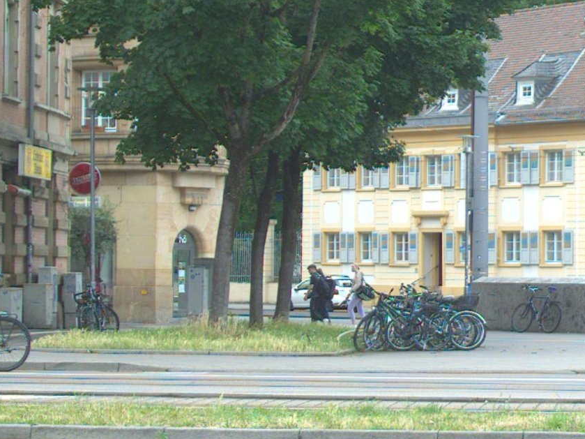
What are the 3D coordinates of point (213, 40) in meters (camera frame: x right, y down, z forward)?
(-1.25, -2.81, 37.94)

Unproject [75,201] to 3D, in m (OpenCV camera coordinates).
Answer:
(-5.28, -0.43, 58.67)

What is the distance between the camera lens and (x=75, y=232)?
193 feet

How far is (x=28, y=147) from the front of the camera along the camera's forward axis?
5388cm

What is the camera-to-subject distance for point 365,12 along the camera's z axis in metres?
38.8

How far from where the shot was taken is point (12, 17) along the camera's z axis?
5215cm

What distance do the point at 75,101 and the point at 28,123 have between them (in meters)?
5.17

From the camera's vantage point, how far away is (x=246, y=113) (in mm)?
39495

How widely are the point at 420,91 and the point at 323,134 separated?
5.91 m

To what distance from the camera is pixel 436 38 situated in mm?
48542

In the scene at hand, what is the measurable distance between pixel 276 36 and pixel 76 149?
19.9 metres

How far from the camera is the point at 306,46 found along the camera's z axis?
4206 centimetres

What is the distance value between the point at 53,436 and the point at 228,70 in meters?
21.3

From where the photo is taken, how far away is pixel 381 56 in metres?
48.3

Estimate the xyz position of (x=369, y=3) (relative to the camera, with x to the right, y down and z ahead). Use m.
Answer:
(1.24, -3.47, 38.88)

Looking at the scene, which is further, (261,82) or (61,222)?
(61,222)

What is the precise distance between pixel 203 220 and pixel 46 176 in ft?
51.5

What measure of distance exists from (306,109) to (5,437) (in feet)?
73.2

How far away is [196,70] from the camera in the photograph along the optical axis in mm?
37802
